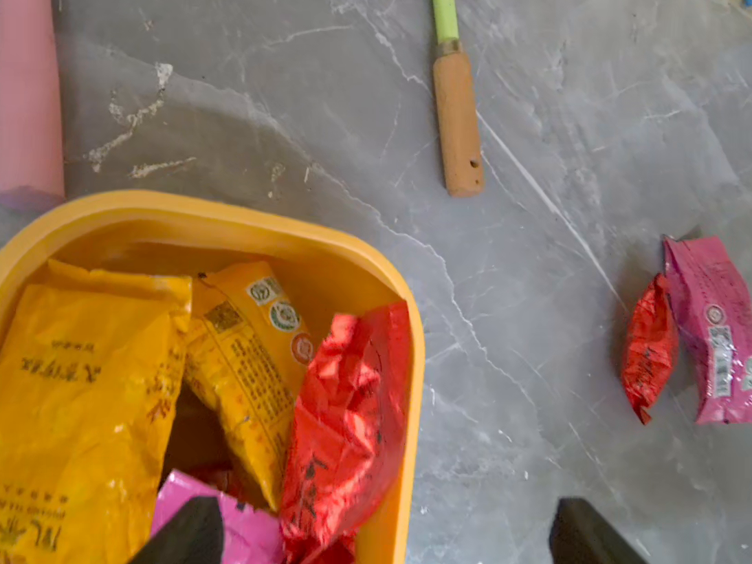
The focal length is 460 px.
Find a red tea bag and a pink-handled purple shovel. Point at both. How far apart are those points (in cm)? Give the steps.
Red tea bag: pixel (648, 355), depth ≈ 31.5 cm
Pink-handled purple shovel: pixel (23, 78), depth ≈ 19.0 cm
Offset across the image ≈ 35.6 cm
Depth offset = 31.5 - 19.0 = 12.5 cm
Distance = √(offset across the image² + depth offset²) = √(35.6² + 12.5²) = 37.7 cm
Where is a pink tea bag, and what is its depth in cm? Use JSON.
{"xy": [717, 326], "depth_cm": 34.4}
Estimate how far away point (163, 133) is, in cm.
22.8
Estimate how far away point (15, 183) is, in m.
0.18
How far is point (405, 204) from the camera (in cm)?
28.2
